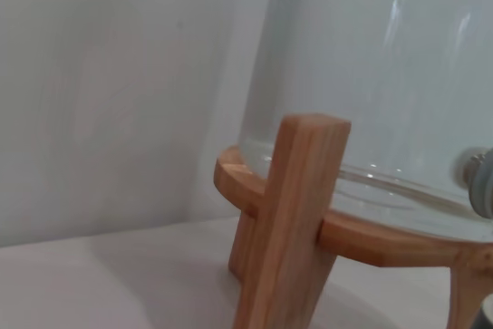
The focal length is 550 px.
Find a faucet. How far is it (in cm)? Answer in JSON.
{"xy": [482, 179], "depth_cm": 22.3}
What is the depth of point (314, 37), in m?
0.255
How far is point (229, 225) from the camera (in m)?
0.496
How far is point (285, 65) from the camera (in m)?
0.264
